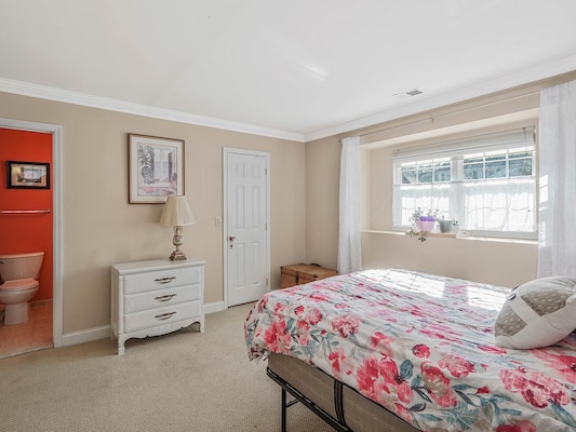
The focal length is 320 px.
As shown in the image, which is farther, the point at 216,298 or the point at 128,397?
the point at 216,298

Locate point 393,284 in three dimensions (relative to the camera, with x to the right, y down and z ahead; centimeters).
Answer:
(81, 52, 243)

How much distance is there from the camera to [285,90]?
3.02 meters

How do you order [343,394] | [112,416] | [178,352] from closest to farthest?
1. [343,394]
2. [112,416]
3. [178,352]

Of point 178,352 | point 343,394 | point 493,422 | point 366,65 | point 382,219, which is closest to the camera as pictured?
point 493,422

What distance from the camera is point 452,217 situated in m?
3.67

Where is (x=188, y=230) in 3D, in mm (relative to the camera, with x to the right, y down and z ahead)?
(-1223, 177, 3894)

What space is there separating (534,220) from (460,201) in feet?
2.34

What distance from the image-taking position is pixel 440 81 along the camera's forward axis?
285 centimetres

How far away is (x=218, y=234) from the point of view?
4.14 meters

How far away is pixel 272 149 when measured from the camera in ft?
15.2

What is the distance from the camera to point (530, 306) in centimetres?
135

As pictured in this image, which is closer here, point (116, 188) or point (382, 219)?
point (116, 188)

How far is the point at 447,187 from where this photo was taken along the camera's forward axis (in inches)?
147

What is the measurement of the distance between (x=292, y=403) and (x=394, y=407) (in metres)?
0.86

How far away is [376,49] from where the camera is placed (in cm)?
226

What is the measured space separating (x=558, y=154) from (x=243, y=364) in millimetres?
3090

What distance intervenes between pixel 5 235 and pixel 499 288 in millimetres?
5598

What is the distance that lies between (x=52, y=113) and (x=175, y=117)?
1.19 meters

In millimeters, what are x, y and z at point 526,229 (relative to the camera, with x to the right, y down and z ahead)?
(2354, 132, 3142)

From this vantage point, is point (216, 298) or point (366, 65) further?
point (216, 298)

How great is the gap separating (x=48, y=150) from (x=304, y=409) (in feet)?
15.7

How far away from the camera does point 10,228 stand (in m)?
4.22
